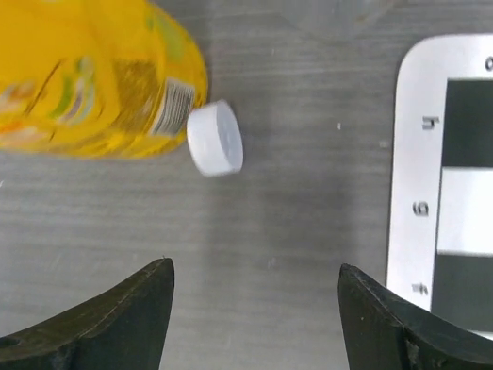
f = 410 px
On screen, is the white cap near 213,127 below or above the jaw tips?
Above

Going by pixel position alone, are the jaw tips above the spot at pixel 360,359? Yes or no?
Yes

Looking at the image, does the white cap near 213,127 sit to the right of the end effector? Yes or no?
No

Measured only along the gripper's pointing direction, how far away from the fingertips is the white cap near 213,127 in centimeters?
Approximately 5.0 centimeters

